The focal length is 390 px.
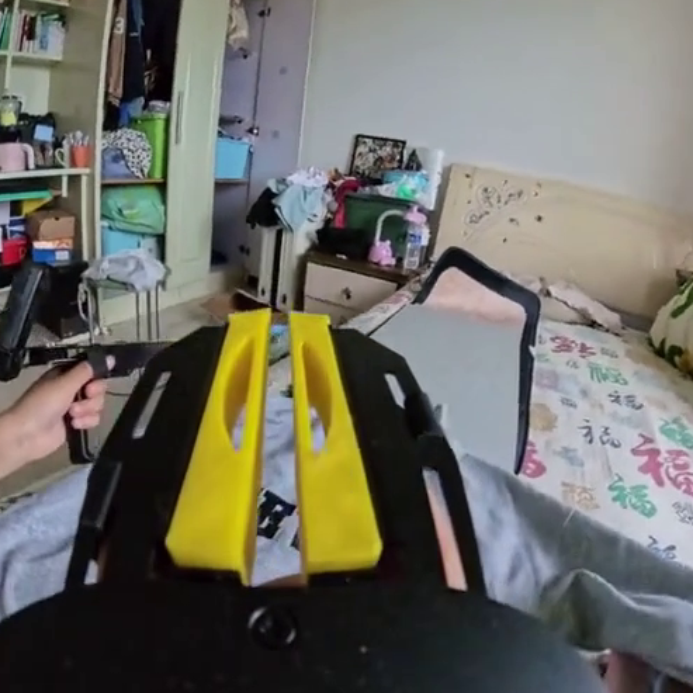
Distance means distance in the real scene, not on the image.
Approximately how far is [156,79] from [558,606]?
10.564 feet

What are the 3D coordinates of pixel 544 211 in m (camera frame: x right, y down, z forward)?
(1.268, -0.813, 2.247)

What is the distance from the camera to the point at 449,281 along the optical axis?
1891 mm

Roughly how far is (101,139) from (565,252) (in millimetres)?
2971

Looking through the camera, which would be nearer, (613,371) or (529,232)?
(613,371)

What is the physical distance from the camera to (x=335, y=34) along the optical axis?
2412 millimetres

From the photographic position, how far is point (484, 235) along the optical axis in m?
2.417

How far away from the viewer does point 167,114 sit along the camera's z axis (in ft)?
7.175

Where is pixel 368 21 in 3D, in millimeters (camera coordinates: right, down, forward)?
(258, -2339, 2287)

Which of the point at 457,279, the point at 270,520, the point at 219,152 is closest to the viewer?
the point at 270,520

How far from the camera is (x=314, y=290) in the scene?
242.2 centimetres

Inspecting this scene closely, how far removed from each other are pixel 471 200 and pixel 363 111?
102.8 cm

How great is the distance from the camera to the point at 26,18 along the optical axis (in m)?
1.376

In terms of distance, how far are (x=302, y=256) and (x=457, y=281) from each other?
3.510ft

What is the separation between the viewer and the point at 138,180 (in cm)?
222.1

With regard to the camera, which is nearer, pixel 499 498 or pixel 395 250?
pixel 499 498

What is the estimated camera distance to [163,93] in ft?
7.187

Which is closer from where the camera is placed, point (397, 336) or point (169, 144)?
point (397, 336)

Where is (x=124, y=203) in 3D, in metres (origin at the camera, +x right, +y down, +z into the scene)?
(-1.472, -0.963, 2.241)

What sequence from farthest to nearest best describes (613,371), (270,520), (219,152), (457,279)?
(219,152)
(457,279)
(613,371)
(270,520)

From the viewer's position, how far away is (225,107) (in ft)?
9.493

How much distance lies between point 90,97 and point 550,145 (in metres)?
2.879

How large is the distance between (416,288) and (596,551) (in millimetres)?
1633
